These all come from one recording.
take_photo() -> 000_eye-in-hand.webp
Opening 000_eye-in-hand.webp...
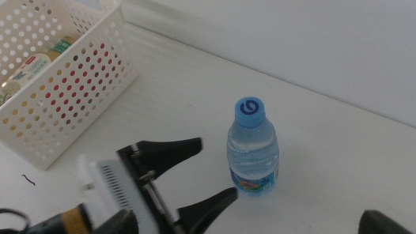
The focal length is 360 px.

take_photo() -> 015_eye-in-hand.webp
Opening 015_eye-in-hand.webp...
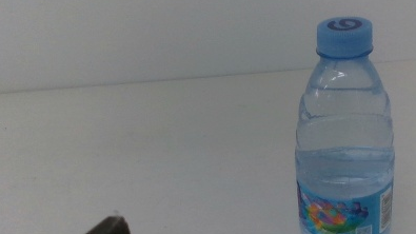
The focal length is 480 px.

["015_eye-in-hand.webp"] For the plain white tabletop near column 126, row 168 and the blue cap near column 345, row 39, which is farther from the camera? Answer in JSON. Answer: {"answer": "plain white tabletop"}
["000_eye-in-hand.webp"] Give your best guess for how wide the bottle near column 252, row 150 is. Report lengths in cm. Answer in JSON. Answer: {"answer_cm": 6.0}
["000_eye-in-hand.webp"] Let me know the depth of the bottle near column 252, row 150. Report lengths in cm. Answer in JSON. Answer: {"answer_cm": 40.1}
